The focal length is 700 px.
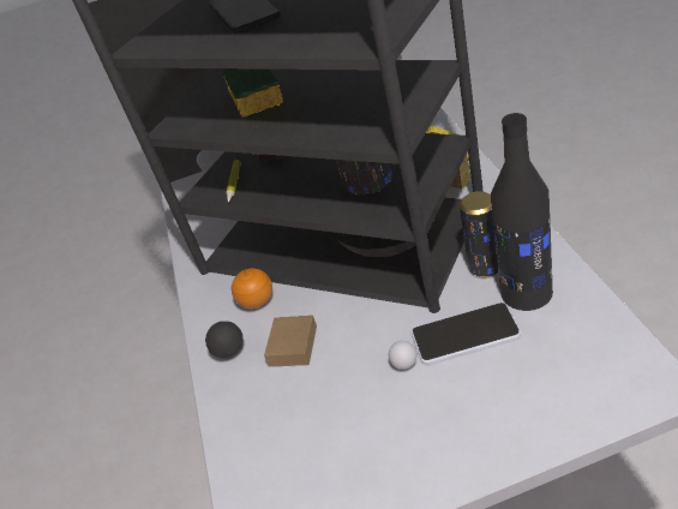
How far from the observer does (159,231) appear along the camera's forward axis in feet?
8.342

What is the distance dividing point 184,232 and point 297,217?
9.13 inches

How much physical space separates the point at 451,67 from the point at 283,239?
0.425 metres

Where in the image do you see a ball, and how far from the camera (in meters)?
[402, 354], 0.967 meters

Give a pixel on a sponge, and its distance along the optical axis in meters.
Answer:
(252, 89), 1.036 meters

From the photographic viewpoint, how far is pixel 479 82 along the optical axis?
9.324ft

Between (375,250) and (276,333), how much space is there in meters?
0.198

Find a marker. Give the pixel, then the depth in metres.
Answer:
(233, 177), 1.167 metres

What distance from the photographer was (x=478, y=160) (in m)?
1.152

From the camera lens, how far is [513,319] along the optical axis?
1.005m

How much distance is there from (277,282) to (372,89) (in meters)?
0.363

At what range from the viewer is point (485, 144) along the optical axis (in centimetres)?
250.1

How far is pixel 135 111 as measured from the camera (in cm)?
104.2

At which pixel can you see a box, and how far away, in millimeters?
[291, 341], 1044 millimeters

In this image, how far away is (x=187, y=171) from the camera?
1.738 m

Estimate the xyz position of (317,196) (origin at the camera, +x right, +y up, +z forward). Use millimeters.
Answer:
(-34, 91, 1096)

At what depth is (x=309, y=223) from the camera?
3.454 ft

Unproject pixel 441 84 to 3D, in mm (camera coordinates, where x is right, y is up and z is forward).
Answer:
(146, 244, 1002)

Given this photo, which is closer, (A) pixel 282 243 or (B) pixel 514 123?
(B) pixel 514 123

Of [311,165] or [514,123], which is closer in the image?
[514,123]

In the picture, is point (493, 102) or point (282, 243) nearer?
point (282, 243)
